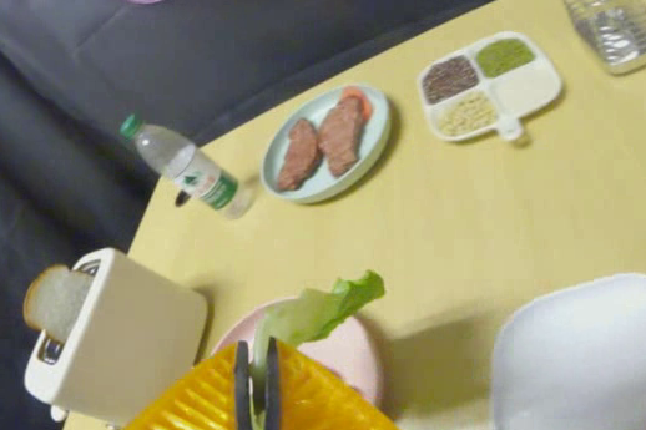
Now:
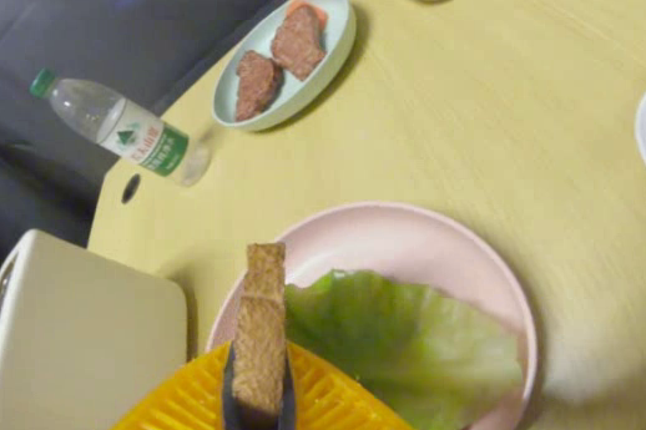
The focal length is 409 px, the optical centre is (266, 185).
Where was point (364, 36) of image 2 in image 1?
[389, 152]
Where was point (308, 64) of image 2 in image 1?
[341, 162]
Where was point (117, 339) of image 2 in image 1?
[153, 336]
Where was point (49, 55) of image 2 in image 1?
[136, 58]
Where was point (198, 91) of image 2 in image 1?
[258, 131]
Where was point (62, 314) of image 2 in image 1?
[122, 318]
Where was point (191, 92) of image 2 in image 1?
[252, 126]
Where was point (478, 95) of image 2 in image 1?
[436, 245]
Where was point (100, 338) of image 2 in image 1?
[142, 335]
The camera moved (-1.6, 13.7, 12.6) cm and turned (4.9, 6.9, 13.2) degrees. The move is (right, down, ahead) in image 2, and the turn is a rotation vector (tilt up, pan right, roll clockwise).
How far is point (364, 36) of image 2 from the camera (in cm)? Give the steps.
In image 1: (389, 152)
Lens distortion: too large to triangulate
Depth by eye ≈ 39.8 cm
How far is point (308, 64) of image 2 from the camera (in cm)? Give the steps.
In image 1: (341, 162)
Lens distortion: too large to triangulate
Depth by eye ≈ 40.3 cm
